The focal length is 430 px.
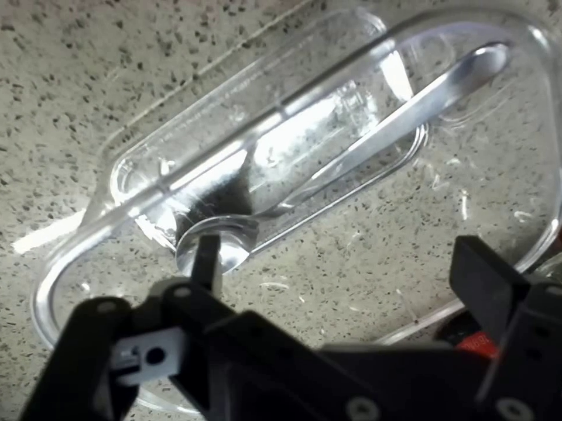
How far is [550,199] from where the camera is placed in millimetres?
288

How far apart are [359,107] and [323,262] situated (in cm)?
10.5

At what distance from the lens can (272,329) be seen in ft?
0.308

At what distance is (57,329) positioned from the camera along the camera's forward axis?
0.835 ft

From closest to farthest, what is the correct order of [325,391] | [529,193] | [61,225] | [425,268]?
[325,391]
[61,225]
[529,193]
[425,268]

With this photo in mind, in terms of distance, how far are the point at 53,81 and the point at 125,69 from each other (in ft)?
0.097

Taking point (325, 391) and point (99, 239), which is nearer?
point (325, 391)

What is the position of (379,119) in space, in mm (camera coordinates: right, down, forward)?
(50, -46, 222)

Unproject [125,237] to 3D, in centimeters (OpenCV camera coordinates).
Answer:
(-8.4, 1.4, 22.9)

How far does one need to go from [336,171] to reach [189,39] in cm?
10.2

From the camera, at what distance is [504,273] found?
133 mm

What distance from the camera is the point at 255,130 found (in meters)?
0.209

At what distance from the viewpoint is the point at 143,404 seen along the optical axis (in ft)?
1.067

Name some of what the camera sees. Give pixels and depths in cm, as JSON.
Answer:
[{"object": "slim silvery spoon", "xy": [403, 124], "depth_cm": 22.5}]

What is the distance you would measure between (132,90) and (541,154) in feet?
0.763

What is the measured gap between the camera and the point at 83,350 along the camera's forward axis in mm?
91

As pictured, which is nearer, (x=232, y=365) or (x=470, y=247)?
(x=232, y=365)

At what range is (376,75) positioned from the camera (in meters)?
0.207
